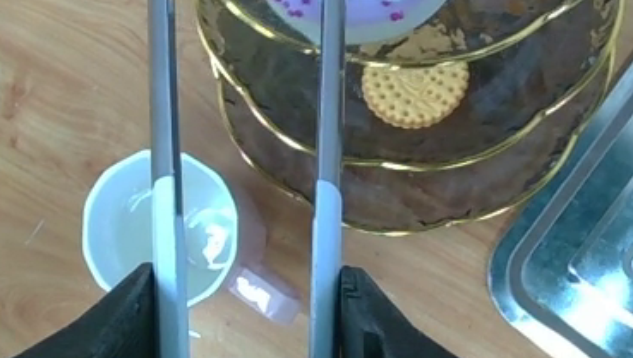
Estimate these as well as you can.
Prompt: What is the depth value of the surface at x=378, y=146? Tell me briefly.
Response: The depth at the surface at x=378, y=146 is 338 mm.

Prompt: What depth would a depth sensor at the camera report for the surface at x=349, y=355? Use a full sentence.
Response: Along the camera's viewing axis, the surface at x=349, y=355 is 111 mm out.

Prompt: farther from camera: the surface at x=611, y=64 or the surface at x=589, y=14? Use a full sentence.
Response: Of the surface at x=611, y=64 and the surface at x=589, y=14, the one farther from the camera is the surface at x=611, y=64.

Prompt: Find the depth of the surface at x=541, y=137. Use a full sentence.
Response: From where the picture was taken, the surface at x=541, y=137 is about 448 mm away.

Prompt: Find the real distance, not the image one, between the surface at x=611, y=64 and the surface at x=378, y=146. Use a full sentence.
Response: The distance of the surface at x=611, y=64 from the surface at x=378, y=146 is about 191 mm.

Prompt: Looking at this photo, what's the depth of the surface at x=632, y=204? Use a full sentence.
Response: Looking through the camera, the surface at x=632, y=204 is about 446 mm away.

